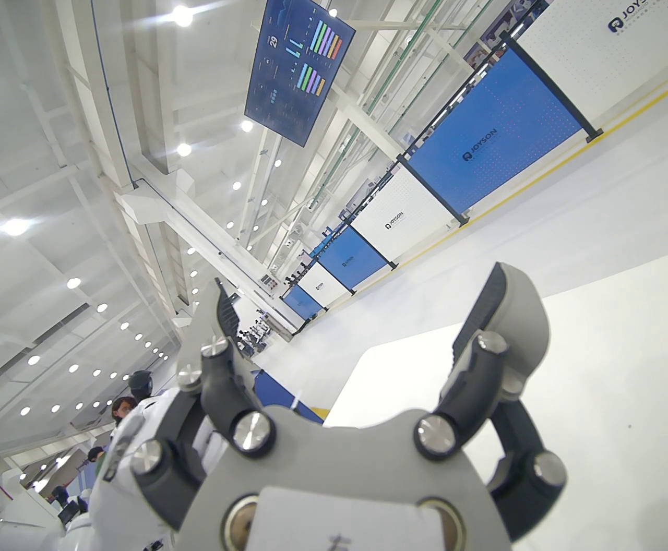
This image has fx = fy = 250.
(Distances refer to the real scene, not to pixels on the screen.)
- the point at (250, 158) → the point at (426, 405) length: 5.47 metres
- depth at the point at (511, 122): 2.39 metres
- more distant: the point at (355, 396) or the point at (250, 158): the point at (250, 158)
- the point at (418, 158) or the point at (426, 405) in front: the point at (426, 405)
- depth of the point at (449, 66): 3.88 metres
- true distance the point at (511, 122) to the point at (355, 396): 2.90 metres
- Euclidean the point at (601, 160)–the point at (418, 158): 1.69 metres
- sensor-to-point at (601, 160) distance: 1.84 metres
